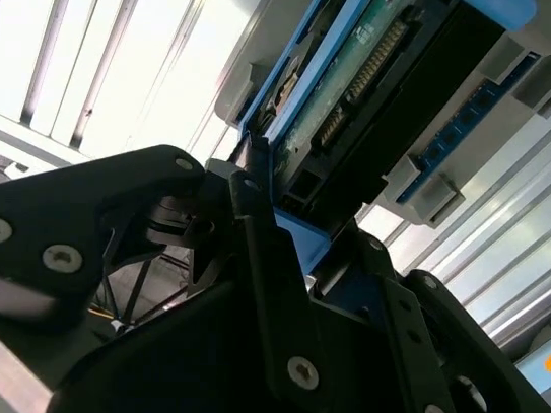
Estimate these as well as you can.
The depth of the spot at [168, 121] is 0.310 m.
The spot at [168, 121] lies at a distance from the spot at [51, 319] of about 0.266 m.
Of the spot at [215, 256] and the spot at [146, 301], the shallower in depth is the spot at [215, 256].
From the viewpoint of this photo, the spot at [145, 31] is 0.274 m away.
In the real scene, the spot at [215, 256] and the spot at [145, 31] are separated by 0.229 m, point to point.
